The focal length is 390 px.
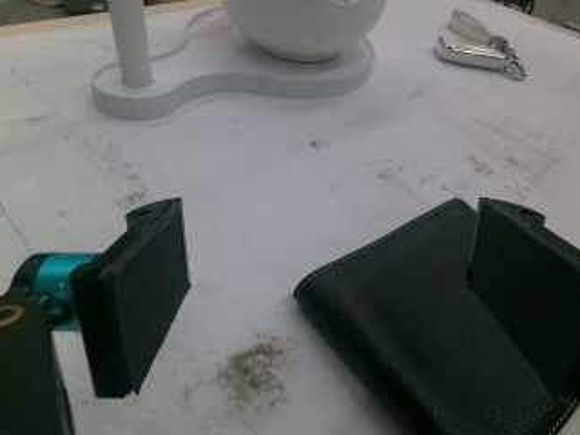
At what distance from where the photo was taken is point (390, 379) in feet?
0.47

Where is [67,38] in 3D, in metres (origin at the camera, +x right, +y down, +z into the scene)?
(-0.185, -0.149, 0.328)

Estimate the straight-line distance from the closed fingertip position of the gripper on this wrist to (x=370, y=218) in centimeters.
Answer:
11.2

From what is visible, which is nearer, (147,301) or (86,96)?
(147,301)

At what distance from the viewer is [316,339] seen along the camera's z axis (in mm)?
164

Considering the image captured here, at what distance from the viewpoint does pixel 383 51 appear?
0.39m

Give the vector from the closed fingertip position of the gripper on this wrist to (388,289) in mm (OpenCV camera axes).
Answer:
(32, 23, 56)

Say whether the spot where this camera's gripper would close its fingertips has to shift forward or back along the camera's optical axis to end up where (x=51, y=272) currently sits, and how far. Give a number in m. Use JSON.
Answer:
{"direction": "back", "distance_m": 0.035}

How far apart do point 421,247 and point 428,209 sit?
0.05m

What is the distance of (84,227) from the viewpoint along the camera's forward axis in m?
0.19

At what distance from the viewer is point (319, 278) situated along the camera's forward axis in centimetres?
16.8

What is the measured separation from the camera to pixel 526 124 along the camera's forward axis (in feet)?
1.07

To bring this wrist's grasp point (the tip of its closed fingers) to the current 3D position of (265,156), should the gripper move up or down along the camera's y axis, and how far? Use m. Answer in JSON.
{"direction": "up", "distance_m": 0.046}

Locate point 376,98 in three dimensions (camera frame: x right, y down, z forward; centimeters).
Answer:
(7.1, -9.7, 32.1)

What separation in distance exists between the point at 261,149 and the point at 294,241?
0.08 m

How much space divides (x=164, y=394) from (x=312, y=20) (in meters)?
0.25

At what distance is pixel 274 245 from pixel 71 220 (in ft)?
0.33

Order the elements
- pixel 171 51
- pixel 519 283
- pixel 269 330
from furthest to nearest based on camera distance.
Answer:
1. pixel 171 51
2. pixel 269 330
3. pixel 519 283

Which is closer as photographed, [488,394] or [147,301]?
[147,301]

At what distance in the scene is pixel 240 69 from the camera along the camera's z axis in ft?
0.97

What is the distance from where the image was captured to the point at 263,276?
183 mm

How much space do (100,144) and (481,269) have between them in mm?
219

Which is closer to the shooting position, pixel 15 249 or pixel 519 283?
pixel 519 283

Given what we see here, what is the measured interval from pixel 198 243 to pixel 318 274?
0.204 ft

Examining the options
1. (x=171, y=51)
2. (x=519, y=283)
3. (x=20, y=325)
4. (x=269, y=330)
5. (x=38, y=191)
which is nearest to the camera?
(x=20, y=325)

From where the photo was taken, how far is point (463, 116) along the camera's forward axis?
31.9 cm

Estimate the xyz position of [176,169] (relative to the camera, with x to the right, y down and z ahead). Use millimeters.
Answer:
(-66, -28, 229)
